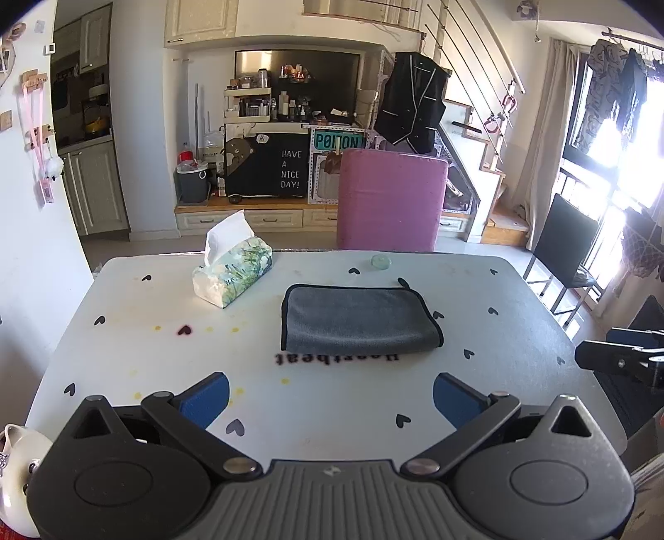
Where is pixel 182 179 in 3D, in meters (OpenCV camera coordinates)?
(-1.074, -0.891, 1.941)

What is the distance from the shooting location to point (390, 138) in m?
1.845

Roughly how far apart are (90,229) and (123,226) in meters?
0.361

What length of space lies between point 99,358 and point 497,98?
262.8 cm

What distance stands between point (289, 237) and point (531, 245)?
228.1cm

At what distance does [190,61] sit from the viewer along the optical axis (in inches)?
64.72

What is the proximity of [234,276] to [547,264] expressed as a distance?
6.183ft

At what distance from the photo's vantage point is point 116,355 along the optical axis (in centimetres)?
46.7

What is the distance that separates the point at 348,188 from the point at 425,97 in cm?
82.8

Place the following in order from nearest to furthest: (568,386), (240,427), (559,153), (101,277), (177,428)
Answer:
(177,428), (240,427), (568,386), (101,277), (559,153)

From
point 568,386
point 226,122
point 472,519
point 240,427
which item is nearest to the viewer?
point 472,519

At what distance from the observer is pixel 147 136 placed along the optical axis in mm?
1608

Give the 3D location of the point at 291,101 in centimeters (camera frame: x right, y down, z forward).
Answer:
(-26.4, -133.9, 174.7)

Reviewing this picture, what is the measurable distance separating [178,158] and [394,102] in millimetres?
1590

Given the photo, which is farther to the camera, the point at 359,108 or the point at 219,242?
the point at 359,108

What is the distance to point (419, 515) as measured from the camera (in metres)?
0.045

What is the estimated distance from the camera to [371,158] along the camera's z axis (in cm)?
176.9

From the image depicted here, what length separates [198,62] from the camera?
166.7 cm

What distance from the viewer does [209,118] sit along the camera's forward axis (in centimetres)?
201.9

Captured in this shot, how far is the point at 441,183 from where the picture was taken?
194.2 centimetres

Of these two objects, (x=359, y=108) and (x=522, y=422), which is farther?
(x=359, y=108)

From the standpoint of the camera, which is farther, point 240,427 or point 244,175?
point 244,175

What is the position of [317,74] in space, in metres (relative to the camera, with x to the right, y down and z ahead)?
(-0.100, -1.710, 1.861)
